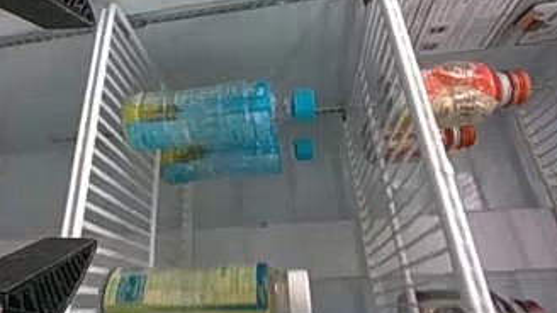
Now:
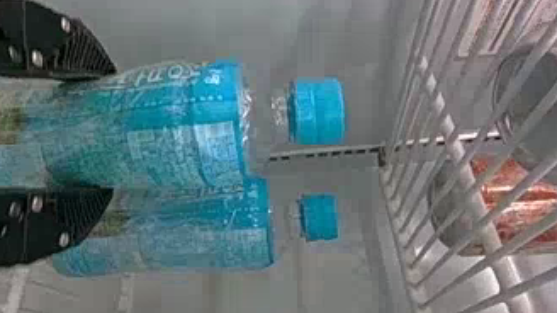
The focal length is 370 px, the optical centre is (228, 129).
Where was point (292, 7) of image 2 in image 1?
[290, 37]
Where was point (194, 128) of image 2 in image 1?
[254, 110]
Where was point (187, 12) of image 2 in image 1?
[233, 40]
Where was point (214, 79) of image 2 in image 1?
[261, 90]
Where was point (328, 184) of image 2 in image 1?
[311, 131]
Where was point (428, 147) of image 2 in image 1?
[362, 112]
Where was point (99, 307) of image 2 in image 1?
[173, 208]
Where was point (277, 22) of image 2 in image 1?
[281, 44]
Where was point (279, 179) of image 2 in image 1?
[279, 128]
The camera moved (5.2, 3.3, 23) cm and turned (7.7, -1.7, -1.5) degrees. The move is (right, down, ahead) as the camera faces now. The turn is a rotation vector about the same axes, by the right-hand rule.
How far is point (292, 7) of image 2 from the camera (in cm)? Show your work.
Match in image 1: (290, 37)
Lens distortion: small
Corrected for the turn = (290, 37) rotated by (-7.7, 1.7, 1.5) degrees = (301, 90)
Shift in y = 90 − 7 = 83 px
Pixels from centre = 90 − 129 = -39 px
Depth = (focal length × move down − pixels from centre × move ahead) ÷ shift = (370 × 3.3 − (-39) × 23) ÷ 83 = (1221 − (-897)) ÷ 83 = 2118 ÷ 83 = 25.5 cm
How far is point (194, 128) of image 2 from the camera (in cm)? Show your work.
Match in image 1: (254, 110)
Lens distortion: small
Corrected for the turn = (254, 110) rotated by (-7.7, 1.7, 1.5) degrees = (265, 161)
Shift in x = 265 − 194 = 71 px
Pixels from centre = 265 − 228 = 37 px
Depth = (focal length × move right − pixels from centre × move ahead) ÷ shift = (370 × 5.2 − 37 × 23) ÷ 71 = (1924 − 851) ÷ 71 = 1073 ÷ 71 = 15.1 cm
